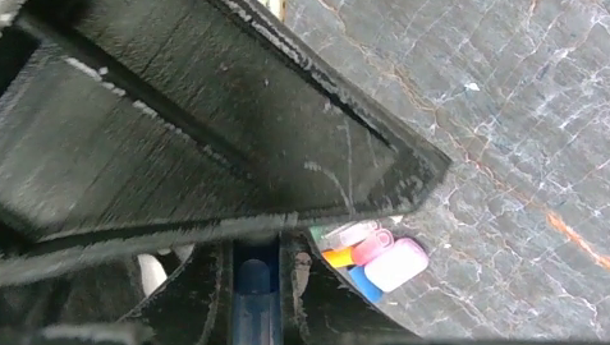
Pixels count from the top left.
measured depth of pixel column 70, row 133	9 centimetres
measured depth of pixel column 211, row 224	10 centimetres
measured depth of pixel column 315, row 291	9 centimetres
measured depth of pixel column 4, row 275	9 centimetres
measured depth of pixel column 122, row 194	9 centimetres
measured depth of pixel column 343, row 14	30 centimetres
